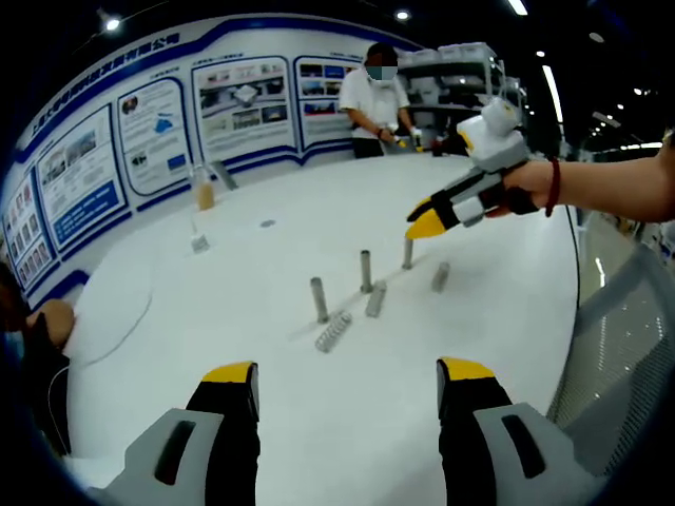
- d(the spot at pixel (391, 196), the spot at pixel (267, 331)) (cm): 50.1
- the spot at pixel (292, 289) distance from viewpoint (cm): 30.5
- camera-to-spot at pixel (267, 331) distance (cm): 24.2
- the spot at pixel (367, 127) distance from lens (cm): 132.6
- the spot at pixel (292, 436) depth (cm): 13.9
